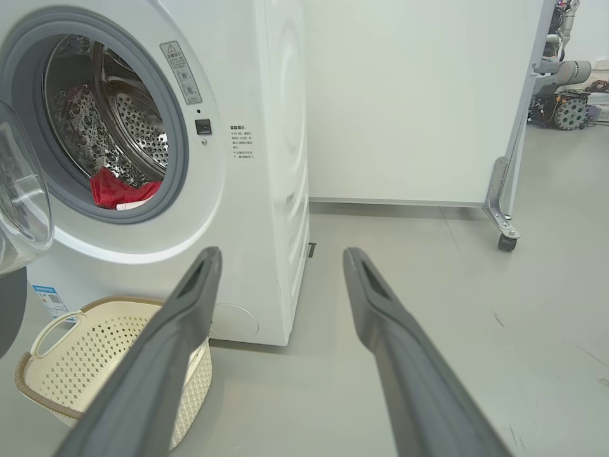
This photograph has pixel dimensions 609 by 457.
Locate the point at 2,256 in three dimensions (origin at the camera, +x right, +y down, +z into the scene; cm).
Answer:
(-33.2, 2.9, 30.4)

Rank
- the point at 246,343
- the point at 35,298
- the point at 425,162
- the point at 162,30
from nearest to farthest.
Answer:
the point at 162,30
the point at 246,343
the point at 35,298
the point at 425,162

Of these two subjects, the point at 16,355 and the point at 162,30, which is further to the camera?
the point at 16,355

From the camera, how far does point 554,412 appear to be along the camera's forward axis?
1.829 feet

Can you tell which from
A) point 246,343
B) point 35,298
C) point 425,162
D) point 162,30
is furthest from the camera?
point 425,162

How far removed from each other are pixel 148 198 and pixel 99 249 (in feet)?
0.52

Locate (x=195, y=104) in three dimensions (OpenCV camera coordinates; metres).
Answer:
(-0.150, -0.170, 0.428)

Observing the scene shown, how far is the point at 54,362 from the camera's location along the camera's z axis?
486mm

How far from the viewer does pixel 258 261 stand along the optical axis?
0.53 metres

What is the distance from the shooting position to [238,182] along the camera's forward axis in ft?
1.51

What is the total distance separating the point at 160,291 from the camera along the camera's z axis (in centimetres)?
58.6

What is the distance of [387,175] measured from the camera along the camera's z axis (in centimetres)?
109.2

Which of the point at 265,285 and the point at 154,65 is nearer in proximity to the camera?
the point at 154,65

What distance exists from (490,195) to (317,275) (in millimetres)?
643

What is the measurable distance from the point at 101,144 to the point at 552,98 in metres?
2.82

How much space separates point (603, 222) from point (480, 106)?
2.185ft

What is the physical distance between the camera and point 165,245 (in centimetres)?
54.6

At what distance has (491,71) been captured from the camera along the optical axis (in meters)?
0.90

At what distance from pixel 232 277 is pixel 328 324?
29.8cm

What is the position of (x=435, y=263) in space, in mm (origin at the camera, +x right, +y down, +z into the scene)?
(381, 105, 957)

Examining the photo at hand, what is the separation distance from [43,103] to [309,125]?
27.48 inches

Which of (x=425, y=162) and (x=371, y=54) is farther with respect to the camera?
(x=425, y=162)

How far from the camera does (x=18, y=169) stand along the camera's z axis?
35.5 centimetres
